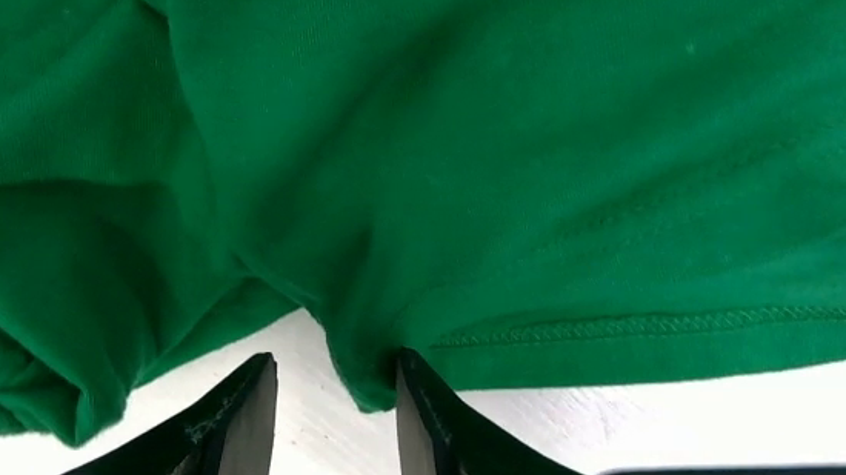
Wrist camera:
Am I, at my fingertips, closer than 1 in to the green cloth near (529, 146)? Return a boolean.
false
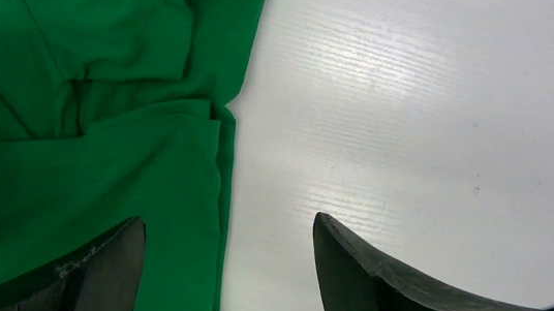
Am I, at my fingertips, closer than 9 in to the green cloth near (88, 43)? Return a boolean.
true
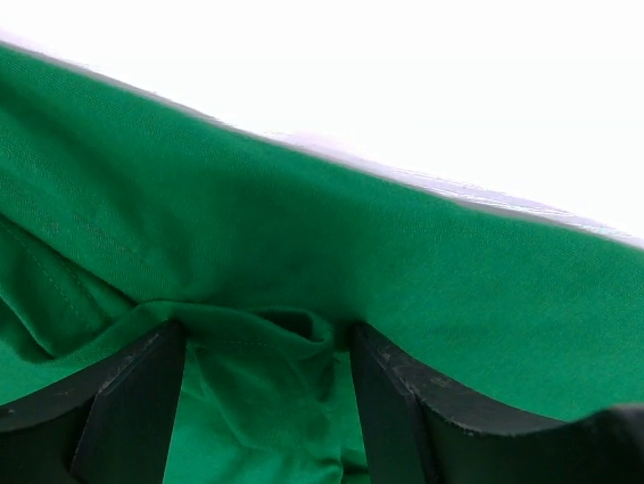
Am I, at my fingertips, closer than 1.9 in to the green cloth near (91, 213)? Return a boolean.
false
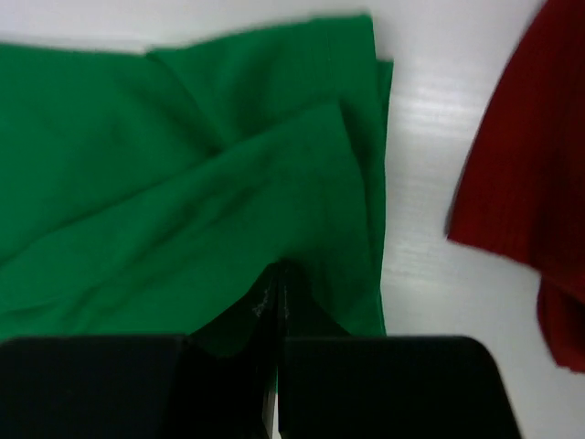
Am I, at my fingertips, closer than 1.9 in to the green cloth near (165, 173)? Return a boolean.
false
